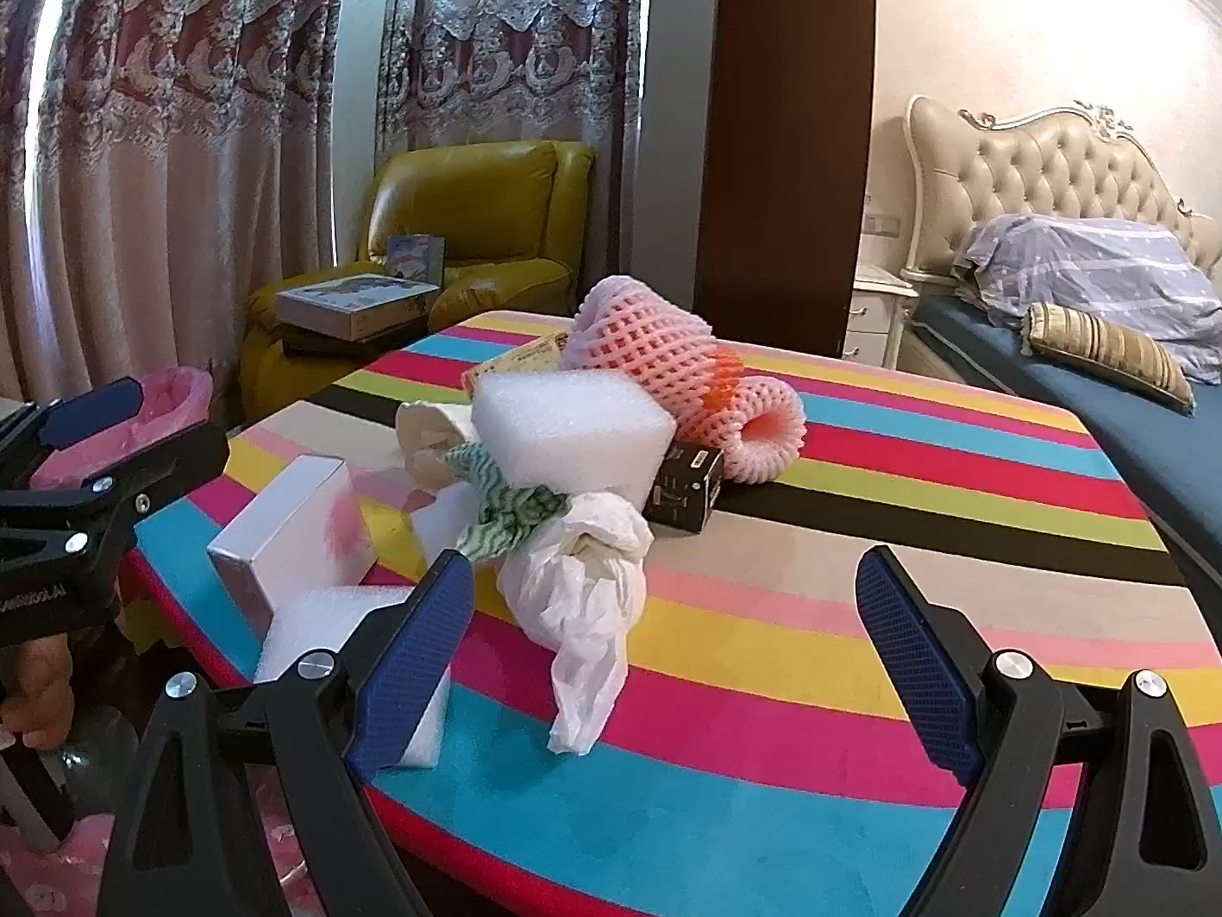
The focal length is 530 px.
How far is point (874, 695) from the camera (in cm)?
20.7
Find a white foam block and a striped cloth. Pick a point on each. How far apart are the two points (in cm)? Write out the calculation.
White foam block: pixel (568, 432), depth ≈ 21.5 cm
Striped cloth: pixel (760, 806), depth ≈ 16.1 cm
Difference in the image plane ≈ 16.1 cm
Depth difference = 21.5 - 16.1 = 5.4 cm
Straight-line distance = √(difference in the image plane² + depth difference²) = √(16.1² + 5.4²) = 17.0 cm
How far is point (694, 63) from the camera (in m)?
1.413
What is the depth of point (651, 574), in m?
0.282
